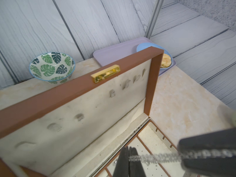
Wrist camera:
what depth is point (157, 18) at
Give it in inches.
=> 22.0 inches
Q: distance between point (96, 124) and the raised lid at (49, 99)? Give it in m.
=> 0.082 metres
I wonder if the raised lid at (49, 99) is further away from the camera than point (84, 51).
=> no
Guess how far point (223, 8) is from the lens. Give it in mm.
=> 390 millimetres
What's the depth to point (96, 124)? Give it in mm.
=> 154 millimetres
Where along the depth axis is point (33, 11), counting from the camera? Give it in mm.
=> 286 millimetres
